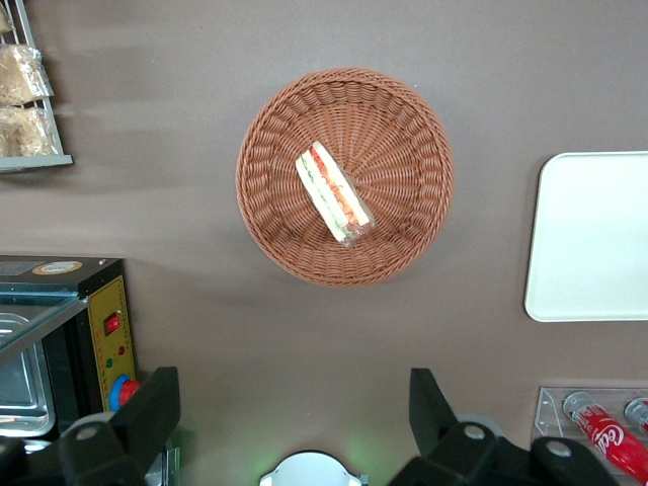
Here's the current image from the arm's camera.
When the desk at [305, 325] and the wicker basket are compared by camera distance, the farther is the desk.
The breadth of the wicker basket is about 11 inches.
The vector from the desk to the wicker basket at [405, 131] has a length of 13 inches.
